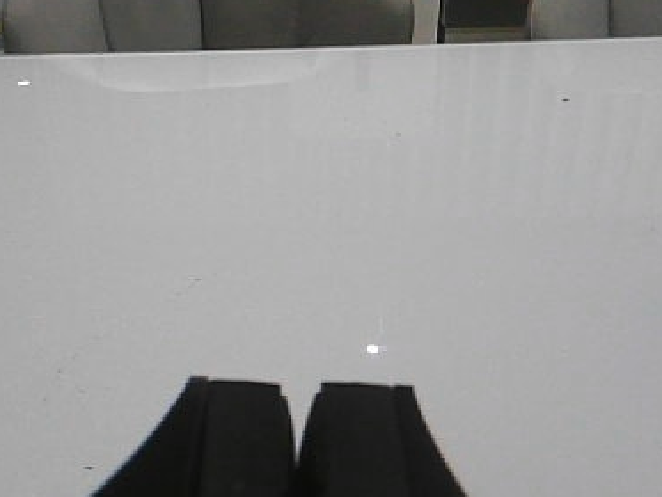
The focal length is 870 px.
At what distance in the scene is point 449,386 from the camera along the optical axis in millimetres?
396

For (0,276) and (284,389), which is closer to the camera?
(284,389)

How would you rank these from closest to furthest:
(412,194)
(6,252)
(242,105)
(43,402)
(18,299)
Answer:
(43,402) < (18,299) < (6,252) < (412,194) < (242,105)

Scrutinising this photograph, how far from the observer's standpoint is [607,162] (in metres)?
0.62

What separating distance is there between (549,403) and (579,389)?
0.061 feet

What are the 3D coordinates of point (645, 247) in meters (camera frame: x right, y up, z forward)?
(0.182, 0.001, 0.513)

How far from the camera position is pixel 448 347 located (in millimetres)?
422

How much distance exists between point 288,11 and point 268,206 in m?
0.63

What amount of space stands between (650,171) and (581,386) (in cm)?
26.4

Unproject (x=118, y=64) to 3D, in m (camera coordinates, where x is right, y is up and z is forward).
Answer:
(-0.205, 0.176, 0.832)

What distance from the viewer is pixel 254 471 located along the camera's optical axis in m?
0.09

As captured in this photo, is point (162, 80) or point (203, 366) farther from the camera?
point (162, 80)

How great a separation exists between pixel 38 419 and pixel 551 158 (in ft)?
1.34

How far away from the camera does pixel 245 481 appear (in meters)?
0.09

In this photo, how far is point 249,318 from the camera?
442 millimetres

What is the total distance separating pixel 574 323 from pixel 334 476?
369 millimetres

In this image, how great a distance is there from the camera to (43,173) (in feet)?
1.99

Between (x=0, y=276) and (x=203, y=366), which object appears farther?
(x=0, y=276)

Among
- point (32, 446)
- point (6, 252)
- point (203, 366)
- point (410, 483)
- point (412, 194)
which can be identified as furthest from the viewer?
point (412, 194)

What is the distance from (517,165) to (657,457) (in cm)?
29.7

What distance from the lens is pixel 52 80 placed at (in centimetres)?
78.6

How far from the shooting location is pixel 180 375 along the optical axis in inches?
15.73

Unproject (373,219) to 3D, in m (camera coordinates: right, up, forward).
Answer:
(0.027, 0.018, 0.544)
